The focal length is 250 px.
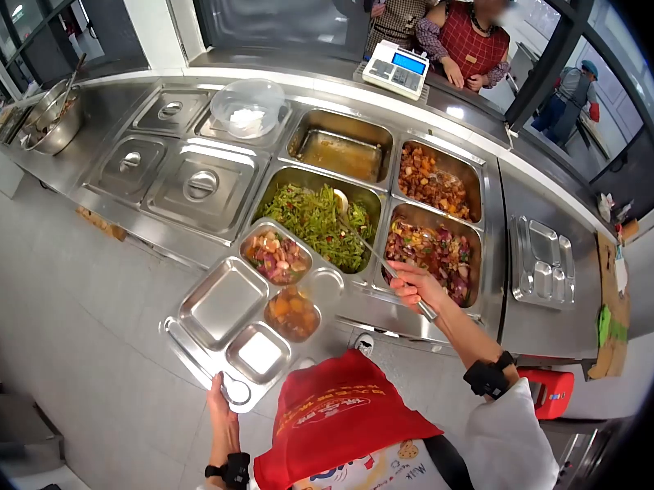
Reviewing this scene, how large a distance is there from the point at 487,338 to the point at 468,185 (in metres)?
0.66

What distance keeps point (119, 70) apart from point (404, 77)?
1481mm

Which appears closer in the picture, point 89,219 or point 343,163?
point 343,163

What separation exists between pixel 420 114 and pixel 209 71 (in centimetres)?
89.0

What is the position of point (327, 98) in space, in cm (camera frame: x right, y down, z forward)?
(1.2, -52.0, 78.4)

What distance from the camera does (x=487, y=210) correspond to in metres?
0.70

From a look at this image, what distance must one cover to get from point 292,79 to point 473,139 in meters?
0.74

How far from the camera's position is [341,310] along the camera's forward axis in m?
0.55

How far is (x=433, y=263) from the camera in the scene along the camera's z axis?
0.72 m

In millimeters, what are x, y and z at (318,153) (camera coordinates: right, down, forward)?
(-26, -306, 802)

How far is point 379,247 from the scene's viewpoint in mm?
603

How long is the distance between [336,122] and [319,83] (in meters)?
0.18

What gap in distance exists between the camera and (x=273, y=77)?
774 millimetres

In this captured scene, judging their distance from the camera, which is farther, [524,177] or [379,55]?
[524,177]

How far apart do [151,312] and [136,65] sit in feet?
4.92

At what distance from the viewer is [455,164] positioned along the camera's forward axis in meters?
0.81

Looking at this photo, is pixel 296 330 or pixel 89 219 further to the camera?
pixel 89 219

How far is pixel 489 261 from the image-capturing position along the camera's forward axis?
0.65 meters

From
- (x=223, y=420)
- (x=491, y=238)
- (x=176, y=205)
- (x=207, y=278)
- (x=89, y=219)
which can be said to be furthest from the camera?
(x=89, y=219)

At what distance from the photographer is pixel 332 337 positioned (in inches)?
48.67

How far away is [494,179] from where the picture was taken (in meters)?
0.75

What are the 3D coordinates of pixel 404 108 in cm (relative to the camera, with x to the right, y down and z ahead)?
(29.8, -49.5, 80.1)

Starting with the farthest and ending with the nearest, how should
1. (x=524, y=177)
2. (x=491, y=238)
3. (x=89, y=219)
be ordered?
(x=89, y=219)
(x=524, y=177)
(x=491, y=238)
